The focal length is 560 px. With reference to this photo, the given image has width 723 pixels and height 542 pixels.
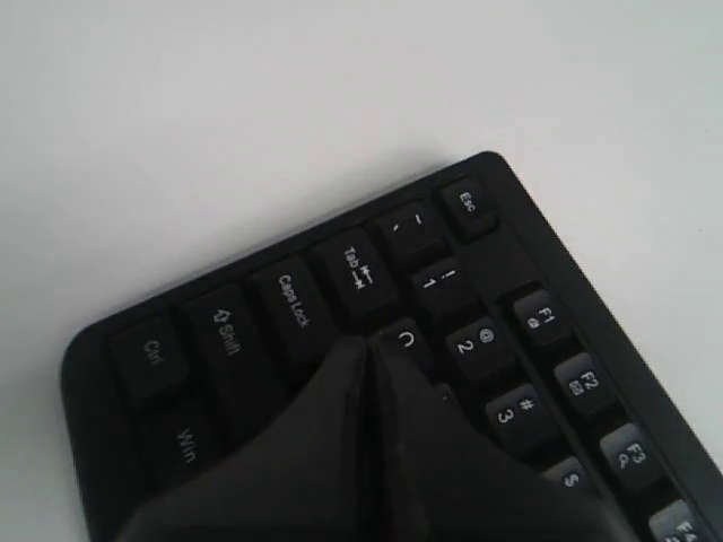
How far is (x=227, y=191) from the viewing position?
0.586ft

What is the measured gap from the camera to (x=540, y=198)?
0.603 ft

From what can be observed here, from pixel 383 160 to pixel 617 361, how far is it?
0.093 meters

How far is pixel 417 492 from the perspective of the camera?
5.8 cm

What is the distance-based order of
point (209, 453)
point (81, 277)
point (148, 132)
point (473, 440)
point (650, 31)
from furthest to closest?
point (650, 31) > point (148, 132) > point (81, 277) > point (209, 453) > point (473, 440)

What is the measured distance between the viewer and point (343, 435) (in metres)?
0.075

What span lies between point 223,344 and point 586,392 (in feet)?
0.302

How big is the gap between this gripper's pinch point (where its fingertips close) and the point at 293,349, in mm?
30

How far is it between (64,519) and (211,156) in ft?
0.361

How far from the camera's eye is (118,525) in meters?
0.130

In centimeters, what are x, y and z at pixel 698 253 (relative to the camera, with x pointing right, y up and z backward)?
(10.7, -0.2, -17.8)

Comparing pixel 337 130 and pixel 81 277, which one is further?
pixel 337 130

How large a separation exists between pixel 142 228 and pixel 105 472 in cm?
7.1

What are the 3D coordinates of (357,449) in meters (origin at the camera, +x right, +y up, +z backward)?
(0.000, -0.027, -0.076)

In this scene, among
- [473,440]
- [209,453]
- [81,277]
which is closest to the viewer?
[473,440]

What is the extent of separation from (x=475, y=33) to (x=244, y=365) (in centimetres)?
14.8

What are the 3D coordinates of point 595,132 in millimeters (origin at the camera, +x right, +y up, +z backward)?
(82, 40, -195)

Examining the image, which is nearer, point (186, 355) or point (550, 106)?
point (186, 355)

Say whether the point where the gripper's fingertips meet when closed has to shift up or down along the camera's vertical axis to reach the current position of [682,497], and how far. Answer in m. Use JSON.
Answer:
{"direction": "down", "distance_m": 0.024}

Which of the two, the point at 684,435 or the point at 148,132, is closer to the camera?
the point at 684,435

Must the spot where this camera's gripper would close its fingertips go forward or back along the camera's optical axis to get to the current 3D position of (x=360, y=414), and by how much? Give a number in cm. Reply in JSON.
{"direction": "back", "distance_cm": 3.0}

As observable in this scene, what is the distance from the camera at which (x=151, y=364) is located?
0.462 feet

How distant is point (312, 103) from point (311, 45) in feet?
0.082

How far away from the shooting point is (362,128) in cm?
19.1

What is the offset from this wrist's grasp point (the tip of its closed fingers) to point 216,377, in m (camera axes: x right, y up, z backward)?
(-0.038, 0.002, -0.019)

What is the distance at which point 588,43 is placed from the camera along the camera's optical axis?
8.26 inches

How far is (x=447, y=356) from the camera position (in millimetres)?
143
